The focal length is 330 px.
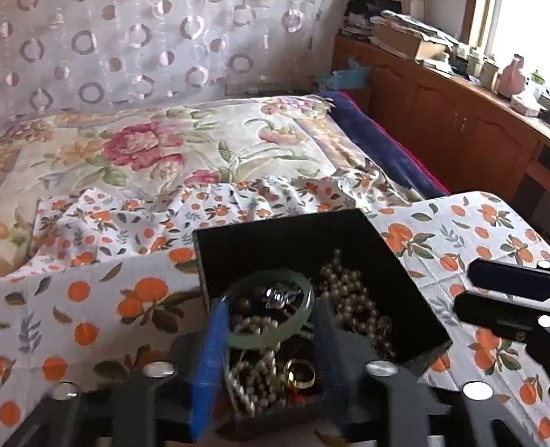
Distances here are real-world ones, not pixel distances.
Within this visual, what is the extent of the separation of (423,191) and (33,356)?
3.236 feet

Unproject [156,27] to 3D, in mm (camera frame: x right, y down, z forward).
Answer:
(-676, -1133, 1530)

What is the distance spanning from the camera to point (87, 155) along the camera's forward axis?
0.892 m

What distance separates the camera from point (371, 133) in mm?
1150

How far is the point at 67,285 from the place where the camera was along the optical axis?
0.230m

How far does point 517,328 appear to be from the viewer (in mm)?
111

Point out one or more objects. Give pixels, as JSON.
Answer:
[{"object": "pale green bangle", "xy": [271, 309]}, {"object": "gold ring", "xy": [301, 372]}]

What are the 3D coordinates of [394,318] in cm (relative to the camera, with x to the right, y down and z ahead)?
(8.4, 6.6, 20.9)

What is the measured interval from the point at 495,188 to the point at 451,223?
114.3 cm

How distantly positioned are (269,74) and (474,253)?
1.958 m

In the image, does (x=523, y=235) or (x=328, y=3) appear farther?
(x=328, y=3)

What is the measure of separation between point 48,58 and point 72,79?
0.214 m

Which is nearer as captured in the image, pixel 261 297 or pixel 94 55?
pixel 261 297

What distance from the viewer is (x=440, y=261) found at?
0.953ft

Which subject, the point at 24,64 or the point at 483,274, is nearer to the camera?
the point at 483,274

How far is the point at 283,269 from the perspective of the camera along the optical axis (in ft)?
0.821

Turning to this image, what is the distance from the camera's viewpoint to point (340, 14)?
6.088ft

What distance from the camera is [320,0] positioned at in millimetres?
1730
